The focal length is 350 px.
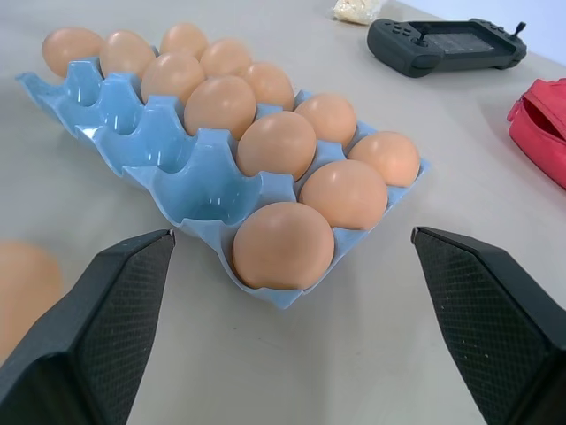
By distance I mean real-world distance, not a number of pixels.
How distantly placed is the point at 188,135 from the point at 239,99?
1.43 inches

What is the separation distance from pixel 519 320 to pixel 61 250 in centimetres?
18.0

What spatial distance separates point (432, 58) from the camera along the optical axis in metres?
0.354

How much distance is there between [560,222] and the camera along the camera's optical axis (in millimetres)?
232

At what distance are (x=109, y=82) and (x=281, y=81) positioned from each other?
0.108 m

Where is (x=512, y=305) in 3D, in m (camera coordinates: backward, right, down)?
(-0.062, 0.043, 0.017)

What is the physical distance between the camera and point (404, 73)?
0.361m

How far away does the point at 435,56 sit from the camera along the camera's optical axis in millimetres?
353

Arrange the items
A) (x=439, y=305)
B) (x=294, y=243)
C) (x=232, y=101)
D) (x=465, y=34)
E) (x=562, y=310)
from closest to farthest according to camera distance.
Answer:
(x=562, y=310), (x=439, y=305), (x=294, y=243), (x=232, y=101), (x=465, y=34)

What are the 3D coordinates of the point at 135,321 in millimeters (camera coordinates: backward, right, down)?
(-74, -30, 23)

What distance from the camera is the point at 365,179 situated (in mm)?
169

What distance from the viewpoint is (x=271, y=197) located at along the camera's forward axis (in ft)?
0.551

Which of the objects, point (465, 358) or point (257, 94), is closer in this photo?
point (465, 358)

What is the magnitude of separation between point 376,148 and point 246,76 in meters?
0.099

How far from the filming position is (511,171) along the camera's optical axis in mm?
266

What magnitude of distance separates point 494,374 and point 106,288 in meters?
0.076

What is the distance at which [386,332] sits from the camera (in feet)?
0.509

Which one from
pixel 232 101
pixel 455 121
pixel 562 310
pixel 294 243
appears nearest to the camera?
pixel 562 310

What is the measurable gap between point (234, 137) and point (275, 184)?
0.048 m

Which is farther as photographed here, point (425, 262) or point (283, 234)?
point (283, 234)

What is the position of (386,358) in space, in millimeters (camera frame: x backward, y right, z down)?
(-147, 46, 62)

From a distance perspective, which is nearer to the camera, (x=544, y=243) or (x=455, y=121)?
(x=544, y=243)

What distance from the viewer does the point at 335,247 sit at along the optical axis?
6.11 inches
